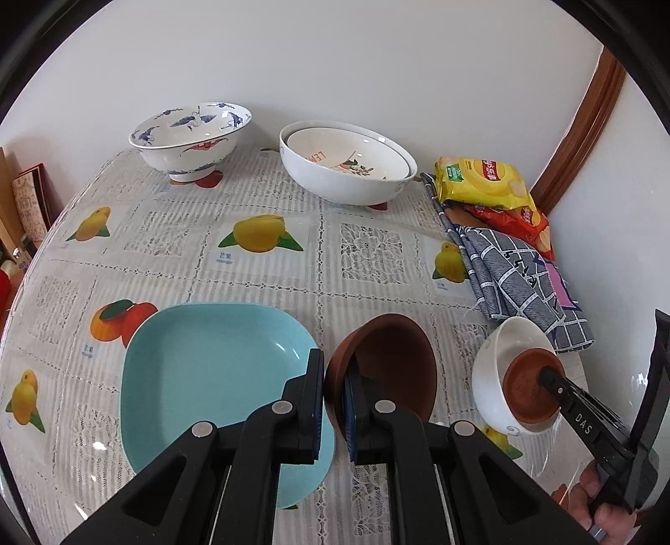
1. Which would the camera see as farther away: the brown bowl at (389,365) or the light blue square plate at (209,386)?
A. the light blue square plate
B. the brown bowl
A
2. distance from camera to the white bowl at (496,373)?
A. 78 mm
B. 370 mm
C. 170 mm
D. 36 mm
C
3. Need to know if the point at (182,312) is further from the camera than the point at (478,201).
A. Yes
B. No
B
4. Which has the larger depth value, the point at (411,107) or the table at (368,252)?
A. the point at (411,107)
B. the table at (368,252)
A
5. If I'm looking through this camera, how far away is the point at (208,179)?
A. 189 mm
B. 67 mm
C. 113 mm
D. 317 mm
D
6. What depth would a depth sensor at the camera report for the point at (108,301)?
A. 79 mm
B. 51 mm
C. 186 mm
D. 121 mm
C
